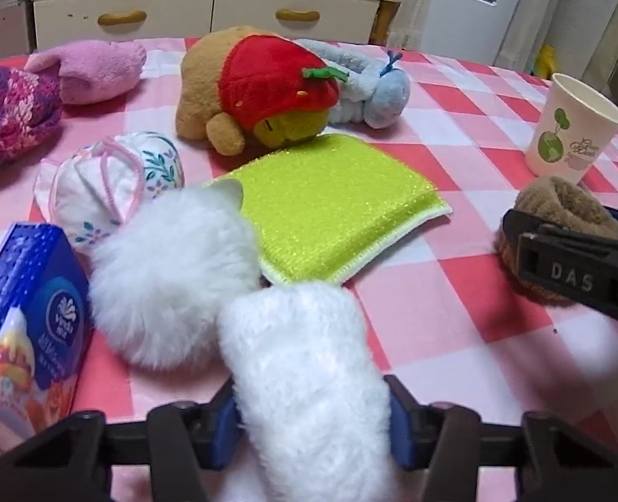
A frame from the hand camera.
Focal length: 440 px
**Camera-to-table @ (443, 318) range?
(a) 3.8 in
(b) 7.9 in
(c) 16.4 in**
b

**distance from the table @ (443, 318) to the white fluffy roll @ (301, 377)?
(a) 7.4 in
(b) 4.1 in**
b

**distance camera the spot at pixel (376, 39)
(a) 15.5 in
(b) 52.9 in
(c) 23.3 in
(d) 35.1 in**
b

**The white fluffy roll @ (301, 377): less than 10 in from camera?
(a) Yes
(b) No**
a

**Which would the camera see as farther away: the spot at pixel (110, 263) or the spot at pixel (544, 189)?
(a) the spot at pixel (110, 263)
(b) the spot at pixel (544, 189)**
b

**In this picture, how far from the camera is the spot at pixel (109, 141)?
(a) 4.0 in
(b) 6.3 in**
b

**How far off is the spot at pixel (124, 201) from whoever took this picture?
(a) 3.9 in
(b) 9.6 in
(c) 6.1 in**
c

